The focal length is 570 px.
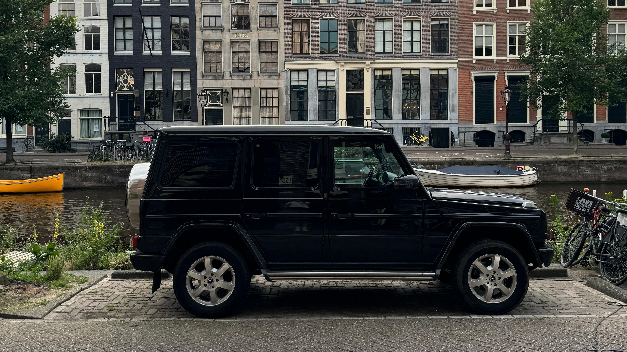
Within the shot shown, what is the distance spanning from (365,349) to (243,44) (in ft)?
142

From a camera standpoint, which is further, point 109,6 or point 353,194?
point 109,6

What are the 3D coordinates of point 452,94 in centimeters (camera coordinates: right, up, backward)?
(1089, 643, -4469)

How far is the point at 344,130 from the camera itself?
6.02 m

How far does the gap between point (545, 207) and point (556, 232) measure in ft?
36.6

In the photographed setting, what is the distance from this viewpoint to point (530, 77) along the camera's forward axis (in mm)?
37156

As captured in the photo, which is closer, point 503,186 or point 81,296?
point 81,296

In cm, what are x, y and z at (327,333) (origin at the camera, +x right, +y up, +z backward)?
(13, -148, -536)

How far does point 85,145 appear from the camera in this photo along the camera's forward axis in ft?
146

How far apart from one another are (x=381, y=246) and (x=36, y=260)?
4.90 m

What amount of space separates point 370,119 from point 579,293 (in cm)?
3617

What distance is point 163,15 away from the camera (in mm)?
45344

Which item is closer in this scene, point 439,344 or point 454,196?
point 439,344

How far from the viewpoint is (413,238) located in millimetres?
5938

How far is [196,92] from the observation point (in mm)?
45781

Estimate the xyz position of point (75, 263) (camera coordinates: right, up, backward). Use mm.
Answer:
(-3474, -1283, -8328)

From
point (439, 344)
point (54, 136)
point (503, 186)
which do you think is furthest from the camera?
point (54, 136)

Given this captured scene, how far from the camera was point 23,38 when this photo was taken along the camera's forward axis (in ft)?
98.9

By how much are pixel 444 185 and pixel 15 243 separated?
823 inches

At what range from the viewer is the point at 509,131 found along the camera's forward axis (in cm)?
4375

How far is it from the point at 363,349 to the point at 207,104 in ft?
138

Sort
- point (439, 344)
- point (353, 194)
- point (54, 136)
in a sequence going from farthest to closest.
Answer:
point (54, 136), point (353, 194), point (439, 344)

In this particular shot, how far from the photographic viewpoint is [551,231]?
10.2 meters
